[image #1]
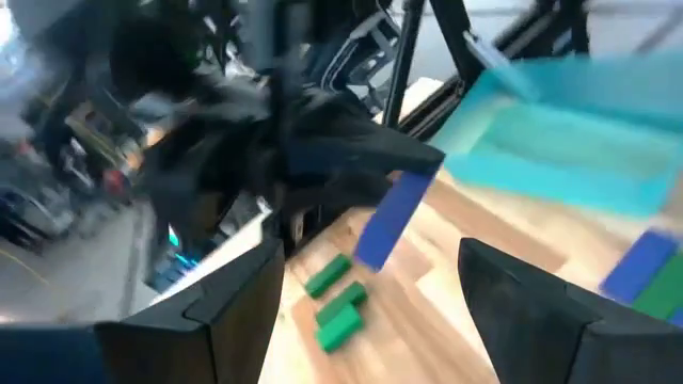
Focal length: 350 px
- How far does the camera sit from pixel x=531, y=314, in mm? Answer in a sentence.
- The distance from the camera to pixel x=531, y=314 comes out to 72mm.
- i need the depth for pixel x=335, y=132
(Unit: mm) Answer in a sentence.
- In this image, the depth of pixel x=335, y=132 is roughly 189mm.
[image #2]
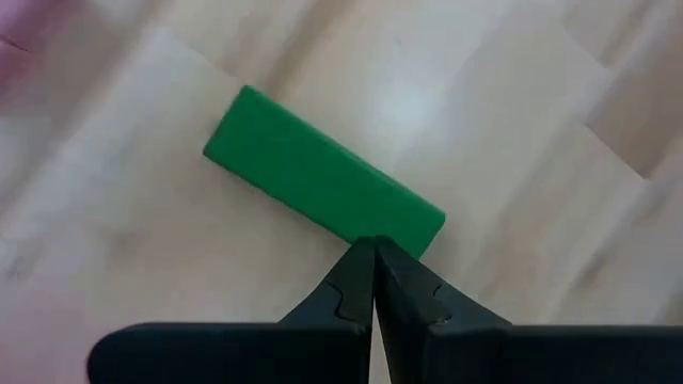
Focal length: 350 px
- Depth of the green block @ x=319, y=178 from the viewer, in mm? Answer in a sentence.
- In camera coordinates, the green block @ x=319, y=178 has a depth of 97mm.
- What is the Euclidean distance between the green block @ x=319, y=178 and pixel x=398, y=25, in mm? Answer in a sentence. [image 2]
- The direct distance between the green block @ x=319, y=178 and pixel x=398, y=25 works out to 55mm.
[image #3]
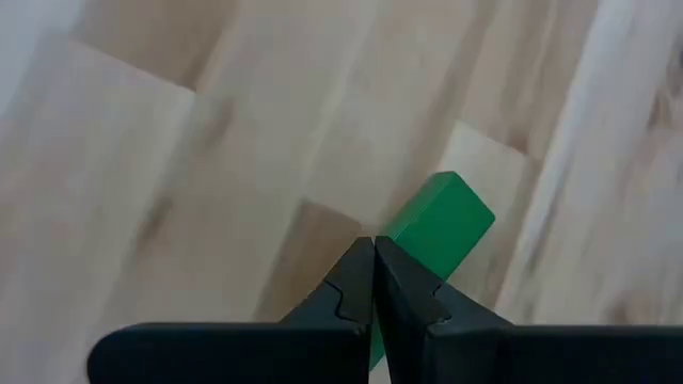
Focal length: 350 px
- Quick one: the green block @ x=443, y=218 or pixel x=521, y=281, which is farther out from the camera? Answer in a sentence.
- Checking pixel x=521, y=281 against the green block @ x=443, y=218, the farther from the camera turns out to be pixel x=521, y=281.
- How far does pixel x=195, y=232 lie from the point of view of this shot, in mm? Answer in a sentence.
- The depth of pixel x=195, y=232 is 108mm.
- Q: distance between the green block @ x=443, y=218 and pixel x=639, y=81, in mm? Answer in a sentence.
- Pixel x=639, y=81 lies at a distance from the green block @ x=443, y=218 of about 115mm.
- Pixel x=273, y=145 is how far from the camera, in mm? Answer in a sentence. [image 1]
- In camera coordinates, pixel x=273, y=145 has a depth of 190mm.
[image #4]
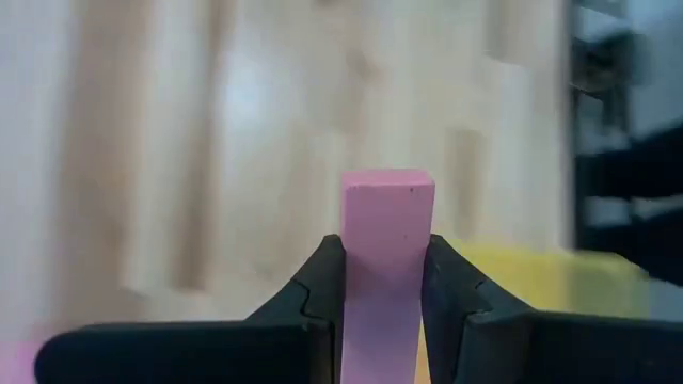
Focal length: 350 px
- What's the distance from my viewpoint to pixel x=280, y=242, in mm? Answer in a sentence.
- The picture puts pixel x=280, y=242 at a depth of 231mm.
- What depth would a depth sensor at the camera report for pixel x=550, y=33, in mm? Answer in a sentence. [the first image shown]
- From the look of it, pixel x=550, y=33 is 602mm from the camera.
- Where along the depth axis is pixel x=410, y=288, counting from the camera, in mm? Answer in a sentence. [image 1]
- Pixel x=410, y=288 lies at roughly 424mm from the camera.
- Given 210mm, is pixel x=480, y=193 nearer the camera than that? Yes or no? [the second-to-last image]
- yes
